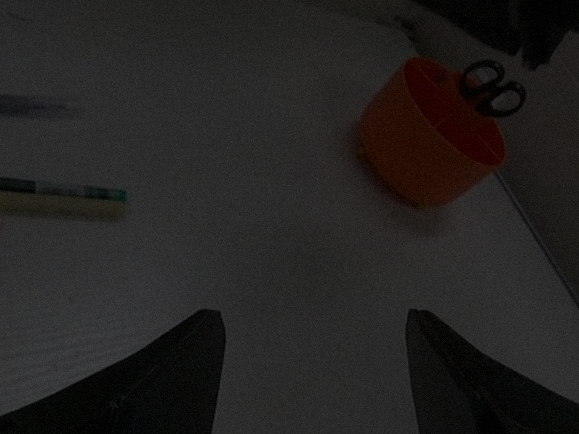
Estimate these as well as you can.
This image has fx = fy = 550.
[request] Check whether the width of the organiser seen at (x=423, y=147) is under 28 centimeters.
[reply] yes
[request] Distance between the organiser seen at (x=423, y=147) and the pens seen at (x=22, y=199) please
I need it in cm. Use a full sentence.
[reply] Taking depth into account, the organiser seen at (x=423, y=147) and the pens seen at (x=22, y=199) are 35.3 centimeters apart.
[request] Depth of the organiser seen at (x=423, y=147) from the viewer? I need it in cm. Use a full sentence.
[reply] Relative to the camera, the organiser seen at (x=423, y=147) sits at a depth of 54.0 centimeters.
